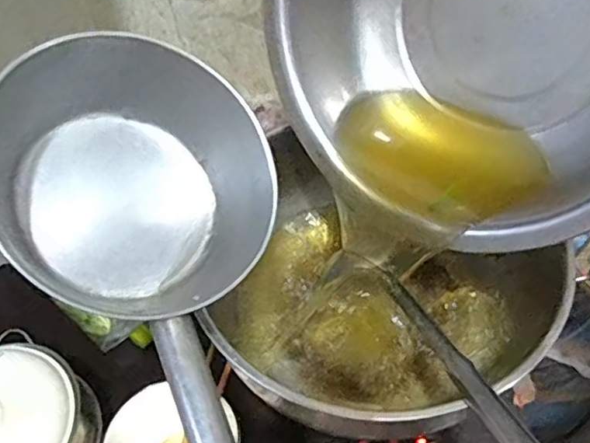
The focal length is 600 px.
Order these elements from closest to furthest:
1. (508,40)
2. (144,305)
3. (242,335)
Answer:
(144,305)
(508,40)
(242,335)

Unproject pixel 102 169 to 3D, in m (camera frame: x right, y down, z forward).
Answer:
(-0.133, -0.035, 0.439)

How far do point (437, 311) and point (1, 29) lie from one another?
0.662m

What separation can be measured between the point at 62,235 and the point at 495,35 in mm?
398

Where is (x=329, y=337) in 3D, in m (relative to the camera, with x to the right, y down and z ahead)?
(0.036, 0.119, 0.599)

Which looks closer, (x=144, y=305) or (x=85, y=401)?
(x=144, y=305)

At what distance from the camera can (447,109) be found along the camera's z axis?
0.568 meters

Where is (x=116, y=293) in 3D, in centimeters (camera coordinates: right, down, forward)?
(-12.2, 5.1, 42.2)

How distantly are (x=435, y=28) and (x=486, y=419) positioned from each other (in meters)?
0.359

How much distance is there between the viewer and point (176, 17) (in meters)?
0.860

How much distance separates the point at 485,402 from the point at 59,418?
1.308ft

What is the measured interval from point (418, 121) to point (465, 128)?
0.045 metres

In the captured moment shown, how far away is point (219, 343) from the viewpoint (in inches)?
18.14

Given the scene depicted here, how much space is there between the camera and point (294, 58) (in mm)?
548

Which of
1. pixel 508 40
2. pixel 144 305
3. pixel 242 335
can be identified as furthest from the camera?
pixel 242 335

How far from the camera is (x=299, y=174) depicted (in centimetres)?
69.6

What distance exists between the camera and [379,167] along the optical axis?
0.559 m

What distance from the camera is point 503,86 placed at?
0.542 m

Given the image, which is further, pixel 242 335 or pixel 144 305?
pixel 242 335

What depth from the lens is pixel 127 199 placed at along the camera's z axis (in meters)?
0.443

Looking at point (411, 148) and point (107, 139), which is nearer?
point (107, 139)

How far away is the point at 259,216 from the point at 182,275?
8.5 cm

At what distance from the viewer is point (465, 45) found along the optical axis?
55.8 cm
